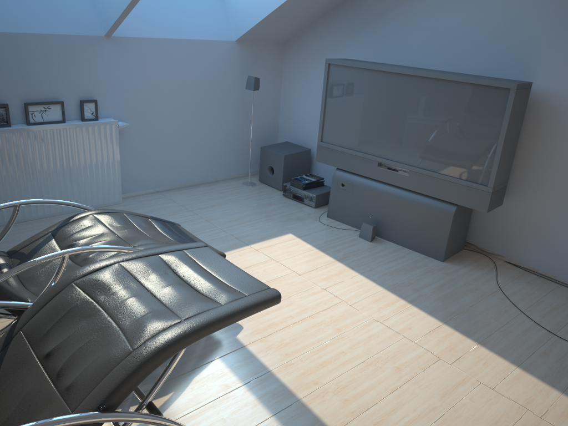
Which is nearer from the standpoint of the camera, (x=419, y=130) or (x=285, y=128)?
(x=419, y=130)

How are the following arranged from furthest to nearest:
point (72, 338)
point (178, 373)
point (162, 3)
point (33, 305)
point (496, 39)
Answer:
point (162, 3)
point (496, 39)
point (178, 373)
point (33, 305)
point (72, 338)

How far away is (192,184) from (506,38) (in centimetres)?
328

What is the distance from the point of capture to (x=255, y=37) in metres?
5.17

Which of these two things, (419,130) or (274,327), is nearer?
(274,327)

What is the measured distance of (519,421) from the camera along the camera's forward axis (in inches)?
94.3

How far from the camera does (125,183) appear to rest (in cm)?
480

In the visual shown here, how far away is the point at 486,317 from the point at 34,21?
13.2ft

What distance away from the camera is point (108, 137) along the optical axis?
14.5ft

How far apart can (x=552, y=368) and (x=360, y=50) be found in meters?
3.26

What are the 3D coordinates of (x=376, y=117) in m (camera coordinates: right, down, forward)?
(0.79, -0.82, 4.19)

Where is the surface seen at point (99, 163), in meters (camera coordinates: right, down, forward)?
(-1.67, -0.44, 4.43)

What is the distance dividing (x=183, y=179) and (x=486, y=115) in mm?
3054

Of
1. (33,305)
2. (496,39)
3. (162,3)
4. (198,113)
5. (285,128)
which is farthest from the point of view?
(285,128)

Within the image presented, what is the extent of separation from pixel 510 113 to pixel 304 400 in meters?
2.41

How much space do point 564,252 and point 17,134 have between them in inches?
171

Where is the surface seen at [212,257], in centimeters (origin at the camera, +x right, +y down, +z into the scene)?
(-33, 21, 229)

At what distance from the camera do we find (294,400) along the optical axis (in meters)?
2.42

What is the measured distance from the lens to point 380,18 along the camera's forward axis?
14.9ft

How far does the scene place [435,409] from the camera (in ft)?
7.98

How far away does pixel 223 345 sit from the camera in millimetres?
2785

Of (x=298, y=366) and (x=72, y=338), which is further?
(x=298, y=366)

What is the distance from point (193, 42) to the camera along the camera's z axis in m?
4.80
